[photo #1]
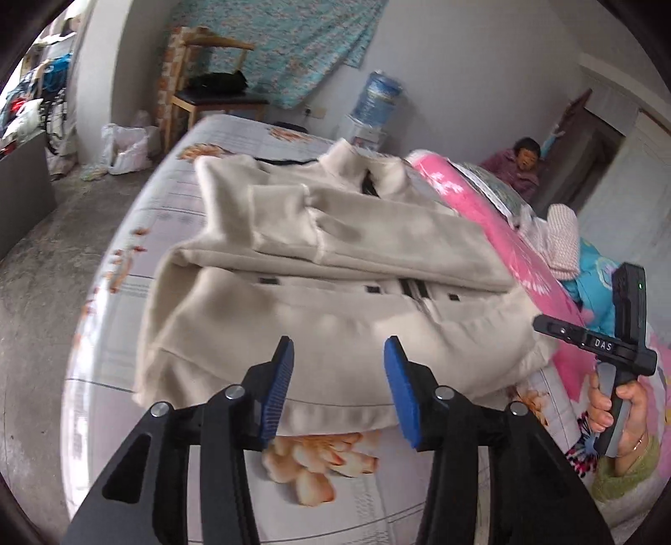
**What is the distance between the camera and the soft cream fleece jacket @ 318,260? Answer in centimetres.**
25.1 cm

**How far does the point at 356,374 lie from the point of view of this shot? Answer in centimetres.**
18.3 cm

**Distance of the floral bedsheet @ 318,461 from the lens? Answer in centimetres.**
14.5 cm

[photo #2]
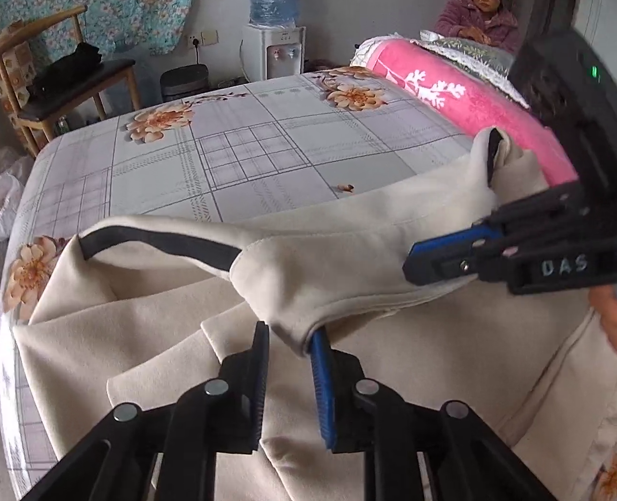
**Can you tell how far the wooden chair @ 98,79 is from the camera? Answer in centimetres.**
64.3 cm

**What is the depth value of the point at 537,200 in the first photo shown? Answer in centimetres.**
230.1 cm

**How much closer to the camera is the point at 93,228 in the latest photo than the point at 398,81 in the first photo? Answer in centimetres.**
111.7 cm

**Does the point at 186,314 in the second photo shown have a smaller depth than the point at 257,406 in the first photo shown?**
No

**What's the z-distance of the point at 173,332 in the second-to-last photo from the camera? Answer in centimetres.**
13.9 cm

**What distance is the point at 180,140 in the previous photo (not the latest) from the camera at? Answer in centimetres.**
127.0 cm

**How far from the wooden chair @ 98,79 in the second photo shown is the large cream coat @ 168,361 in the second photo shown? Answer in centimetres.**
98.8 cm

